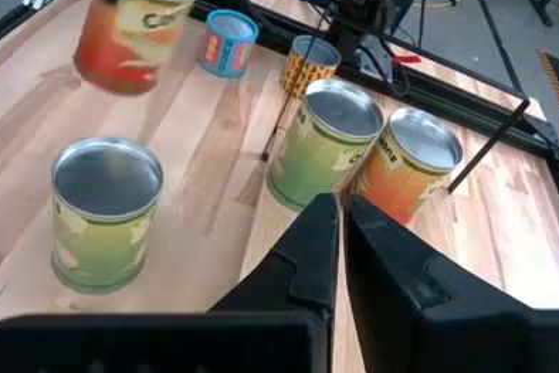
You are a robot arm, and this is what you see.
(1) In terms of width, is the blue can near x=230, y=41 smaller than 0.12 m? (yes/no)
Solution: Yes.
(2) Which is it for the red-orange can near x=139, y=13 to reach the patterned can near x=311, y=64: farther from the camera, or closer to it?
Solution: Farther.
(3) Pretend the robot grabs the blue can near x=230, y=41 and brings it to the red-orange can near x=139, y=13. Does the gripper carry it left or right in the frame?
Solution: Left.
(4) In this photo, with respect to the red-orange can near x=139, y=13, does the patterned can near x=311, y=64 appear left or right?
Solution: Right.
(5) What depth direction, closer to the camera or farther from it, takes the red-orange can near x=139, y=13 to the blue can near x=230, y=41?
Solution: Farther.
